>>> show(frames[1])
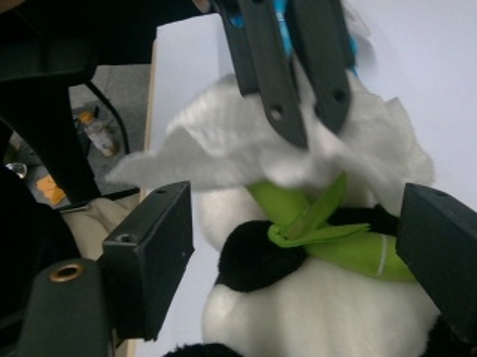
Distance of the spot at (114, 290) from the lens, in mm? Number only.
68
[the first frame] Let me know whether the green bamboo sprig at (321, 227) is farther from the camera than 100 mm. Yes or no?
Yes.
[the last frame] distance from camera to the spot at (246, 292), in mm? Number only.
142
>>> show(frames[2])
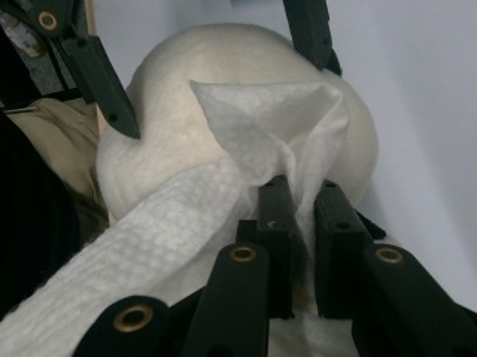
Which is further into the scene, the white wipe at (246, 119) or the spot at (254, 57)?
spot at (254, 57)
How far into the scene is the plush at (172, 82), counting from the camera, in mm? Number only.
151
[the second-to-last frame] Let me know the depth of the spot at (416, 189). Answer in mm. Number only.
90
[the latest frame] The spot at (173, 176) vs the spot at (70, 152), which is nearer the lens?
spot at (173, 176)
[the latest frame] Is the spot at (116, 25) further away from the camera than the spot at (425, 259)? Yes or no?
Yes.
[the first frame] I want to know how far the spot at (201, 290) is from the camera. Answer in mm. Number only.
249
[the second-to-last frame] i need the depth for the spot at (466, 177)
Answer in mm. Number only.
264
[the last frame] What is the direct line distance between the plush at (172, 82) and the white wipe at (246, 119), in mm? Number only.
52
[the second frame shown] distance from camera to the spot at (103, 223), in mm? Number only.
384
